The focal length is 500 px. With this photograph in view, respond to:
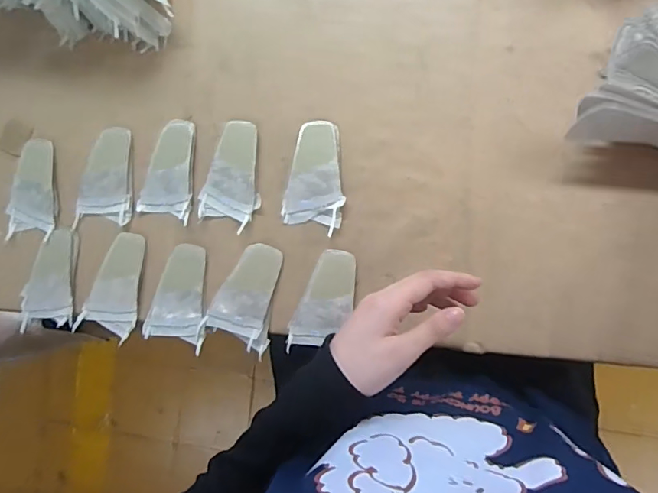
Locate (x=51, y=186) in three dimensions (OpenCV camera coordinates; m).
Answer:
(-0.293, -0.064, 0.530)

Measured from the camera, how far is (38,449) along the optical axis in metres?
1.34

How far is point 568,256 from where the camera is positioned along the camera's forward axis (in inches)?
17.26

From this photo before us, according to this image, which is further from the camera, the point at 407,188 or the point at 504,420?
the point at 407,188

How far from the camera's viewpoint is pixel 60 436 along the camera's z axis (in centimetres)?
134.5

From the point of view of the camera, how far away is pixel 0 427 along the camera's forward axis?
129.4cm

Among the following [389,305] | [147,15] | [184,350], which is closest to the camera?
[389,305]

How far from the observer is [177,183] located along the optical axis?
1.646 feet

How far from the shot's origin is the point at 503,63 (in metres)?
0.46

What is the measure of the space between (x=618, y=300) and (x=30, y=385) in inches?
51.87

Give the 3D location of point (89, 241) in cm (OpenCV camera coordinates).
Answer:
(-24.9, -0.5, 52.1)

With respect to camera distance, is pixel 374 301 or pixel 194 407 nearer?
pixel 374 301

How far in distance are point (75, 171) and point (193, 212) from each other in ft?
0.46

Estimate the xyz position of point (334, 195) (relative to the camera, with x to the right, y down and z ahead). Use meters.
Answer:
(0.006, -0.049, 0.472)

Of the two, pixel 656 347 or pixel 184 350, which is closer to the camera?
pixel 656 347

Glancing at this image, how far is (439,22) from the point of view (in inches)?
18.50

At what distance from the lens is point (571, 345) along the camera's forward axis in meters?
0.44

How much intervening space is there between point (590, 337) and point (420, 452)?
20.7 cm

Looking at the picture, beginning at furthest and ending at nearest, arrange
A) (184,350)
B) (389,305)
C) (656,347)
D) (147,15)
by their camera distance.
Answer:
(184,350)
(147,15)
(656,347)
(389,305)

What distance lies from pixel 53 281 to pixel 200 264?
0.16m

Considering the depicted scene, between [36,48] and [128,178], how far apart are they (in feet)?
0.58

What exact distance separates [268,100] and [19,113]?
280mm

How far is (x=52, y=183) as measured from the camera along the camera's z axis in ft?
1.73
